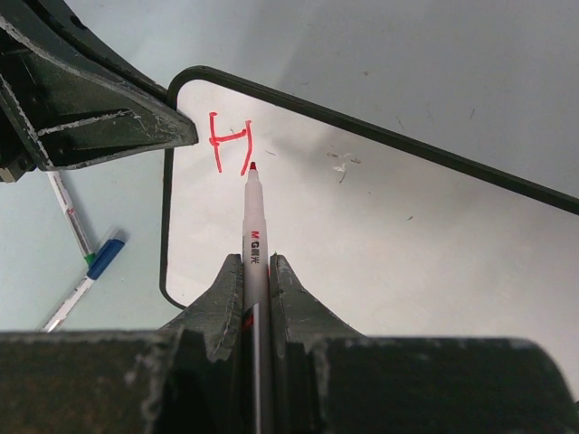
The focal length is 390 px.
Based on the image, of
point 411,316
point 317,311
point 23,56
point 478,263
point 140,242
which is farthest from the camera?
point 140,242

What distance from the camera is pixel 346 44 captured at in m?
0.38

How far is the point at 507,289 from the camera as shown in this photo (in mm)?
210

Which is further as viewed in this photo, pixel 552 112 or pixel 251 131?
pixel 552 112

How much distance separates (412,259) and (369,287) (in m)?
0.03

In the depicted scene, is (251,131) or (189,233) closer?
(251,131)

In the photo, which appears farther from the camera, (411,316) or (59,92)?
(411,316)

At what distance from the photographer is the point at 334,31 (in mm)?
384

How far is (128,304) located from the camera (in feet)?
1.13

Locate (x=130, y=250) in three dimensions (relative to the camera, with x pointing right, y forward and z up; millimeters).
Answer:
(-148, 351, -31)

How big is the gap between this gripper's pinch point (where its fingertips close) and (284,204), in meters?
0.07

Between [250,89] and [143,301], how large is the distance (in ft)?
0.79

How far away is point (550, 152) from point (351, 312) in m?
0.26

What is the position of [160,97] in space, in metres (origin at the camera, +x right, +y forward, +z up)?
(-0.069, 0.204, 0.064)

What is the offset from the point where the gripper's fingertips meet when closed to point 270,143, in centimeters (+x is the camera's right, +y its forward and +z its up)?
(0.1, 5.4, 5.6)

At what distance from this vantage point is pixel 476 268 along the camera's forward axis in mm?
206

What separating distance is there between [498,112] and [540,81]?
1.95 inches

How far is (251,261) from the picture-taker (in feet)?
0.42

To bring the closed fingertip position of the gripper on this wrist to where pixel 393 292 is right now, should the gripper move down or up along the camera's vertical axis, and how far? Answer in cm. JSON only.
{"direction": "down", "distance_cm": 2.6}

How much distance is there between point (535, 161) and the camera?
1.199 feet

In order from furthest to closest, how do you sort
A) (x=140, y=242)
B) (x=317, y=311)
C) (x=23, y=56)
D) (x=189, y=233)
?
(x=140, y=242), (x=189, y=233), (x=23, y=56), (x=317, y=311)

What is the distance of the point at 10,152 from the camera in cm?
18.8

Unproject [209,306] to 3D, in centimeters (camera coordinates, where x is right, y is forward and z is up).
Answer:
(-1.9, 9.1, -2.1)

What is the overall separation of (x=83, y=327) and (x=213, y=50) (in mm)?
293

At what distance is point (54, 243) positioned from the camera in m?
0.35

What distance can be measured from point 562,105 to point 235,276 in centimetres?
39.0

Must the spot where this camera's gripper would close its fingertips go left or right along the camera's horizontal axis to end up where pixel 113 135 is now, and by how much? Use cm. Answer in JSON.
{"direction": "left", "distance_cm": 8.4}
